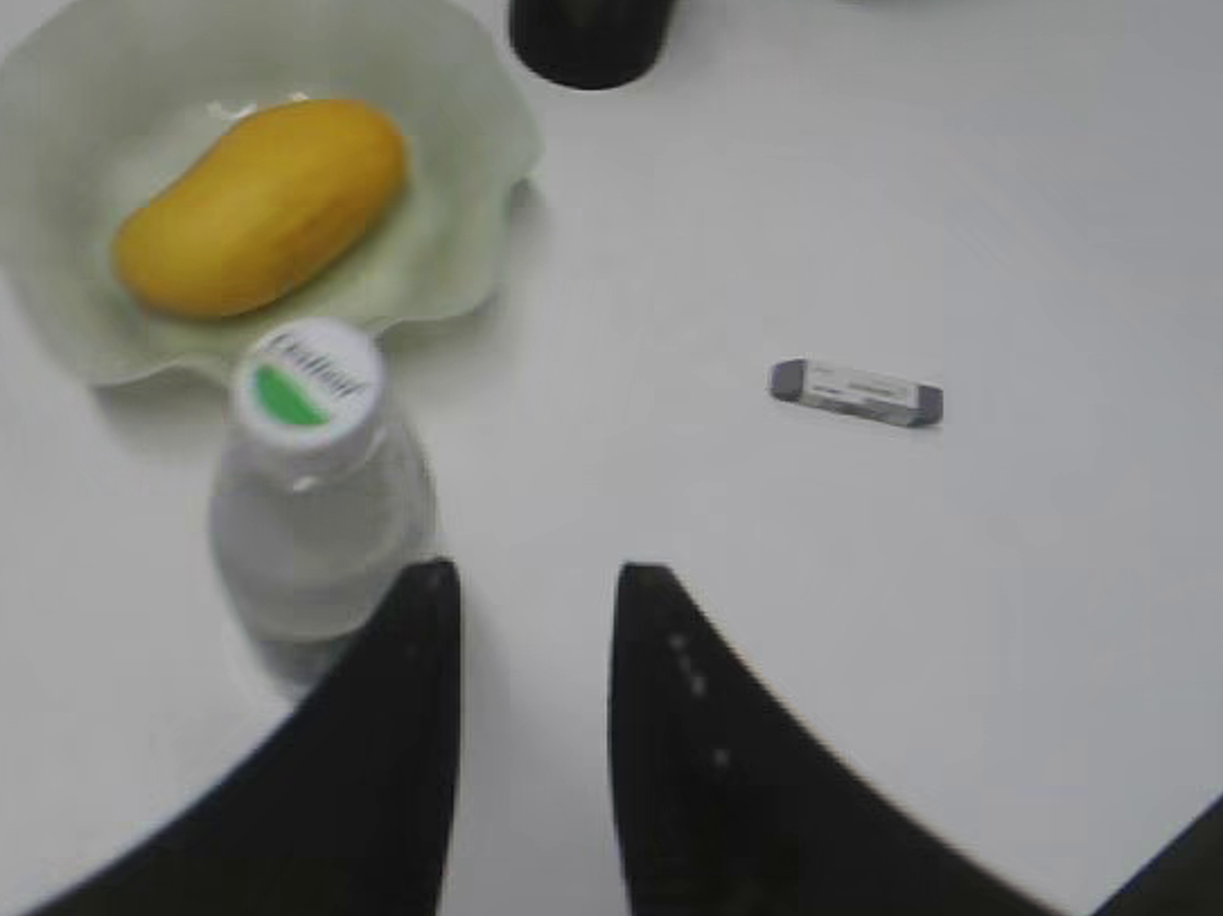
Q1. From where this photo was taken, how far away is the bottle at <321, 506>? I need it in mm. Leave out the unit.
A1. 263

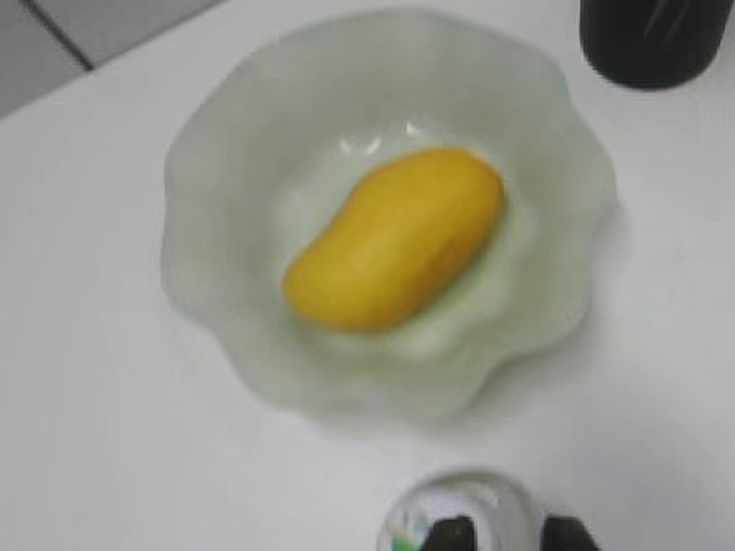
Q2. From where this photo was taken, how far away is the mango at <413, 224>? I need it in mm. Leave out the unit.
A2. 368

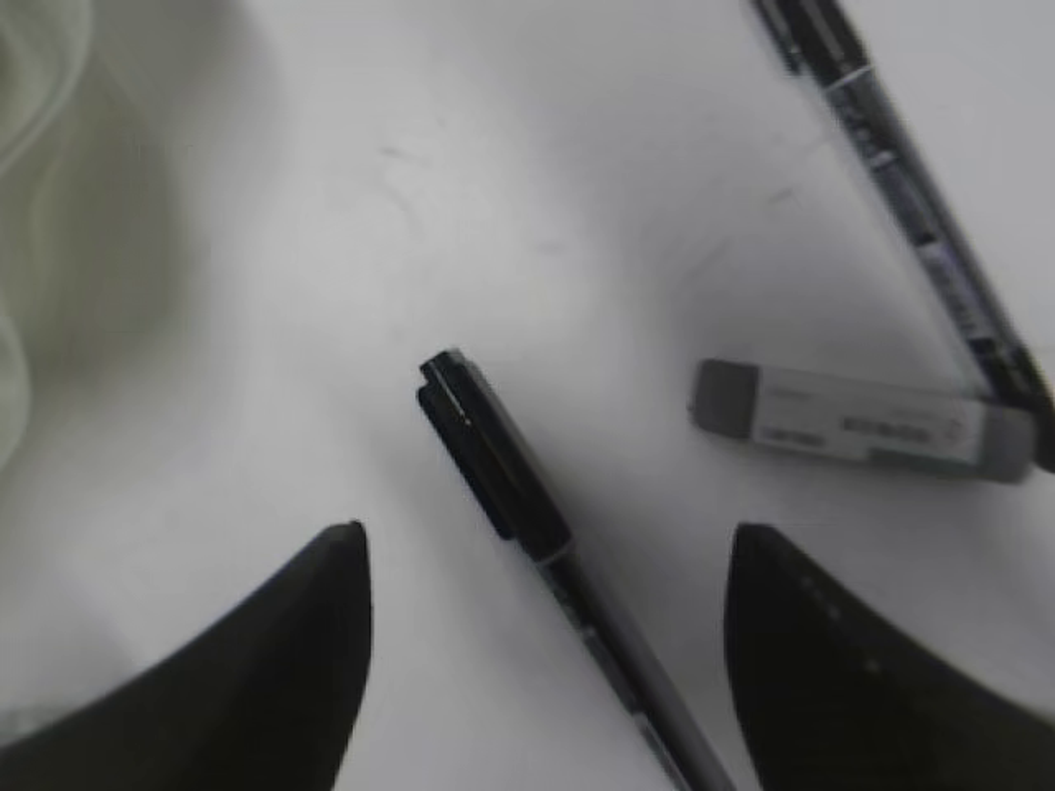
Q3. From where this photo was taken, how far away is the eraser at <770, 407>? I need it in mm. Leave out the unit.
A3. 163

